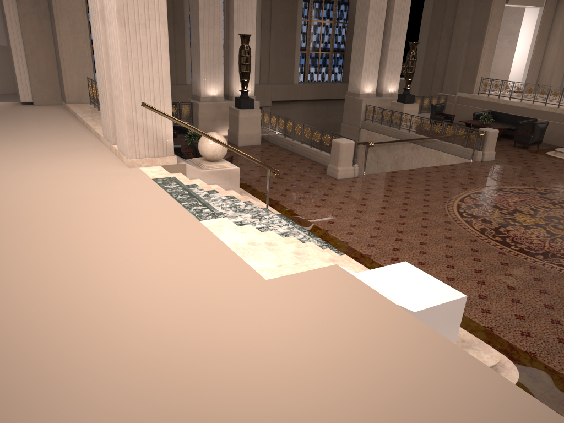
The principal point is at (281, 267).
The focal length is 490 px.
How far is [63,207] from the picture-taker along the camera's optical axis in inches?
222

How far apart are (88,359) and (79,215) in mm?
2780

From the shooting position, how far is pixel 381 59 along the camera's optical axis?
16854mm

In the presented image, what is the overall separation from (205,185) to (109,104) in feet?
6.79

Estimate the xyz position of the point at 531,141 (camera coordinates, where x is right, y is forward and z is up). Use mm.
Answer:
(7477, 14559, 3778)

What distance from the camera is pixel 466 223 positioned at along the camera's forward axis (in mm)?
8651

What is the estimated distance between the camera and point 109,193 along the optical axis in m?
6.17

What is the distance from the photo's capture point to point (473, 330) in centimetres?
547

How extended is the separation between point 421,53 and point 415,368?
792 inches

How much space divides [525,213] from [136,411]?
8.76 m

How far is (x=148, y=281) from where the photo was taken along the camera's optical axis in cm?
411

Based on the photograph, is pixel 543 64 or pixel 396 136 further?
pixel 543 64

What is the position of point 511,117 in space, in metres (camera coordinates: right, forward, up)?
(7.91, 16.70, 5.17)

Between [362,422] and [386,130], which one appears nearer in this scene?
[362,422]

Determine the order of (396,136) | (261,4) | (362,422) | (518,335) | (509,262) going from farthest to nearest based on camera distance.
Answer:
(261,4), (396,136), (509,262), (518,335), (362,422)

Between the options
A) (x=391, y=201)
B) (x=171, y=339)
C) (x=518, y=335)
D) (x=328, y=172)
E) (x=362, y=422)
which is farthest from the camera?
(x=328, y=172)

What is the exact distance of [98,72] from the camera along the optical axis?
796 cm

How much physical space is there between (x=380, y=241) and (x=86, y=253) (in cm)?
464

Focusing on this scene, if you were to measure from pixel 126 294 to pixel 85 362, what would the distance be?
88cm

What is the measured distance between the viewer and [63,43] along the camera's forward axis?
11.1 meters

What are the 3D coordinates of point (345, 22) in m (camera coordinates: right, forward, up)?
(3.04, 23.40, 11.78)

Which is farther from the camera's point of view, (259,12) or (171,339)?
(259,12)

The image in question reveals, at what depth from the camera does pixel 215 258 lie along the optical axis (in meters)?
4.60
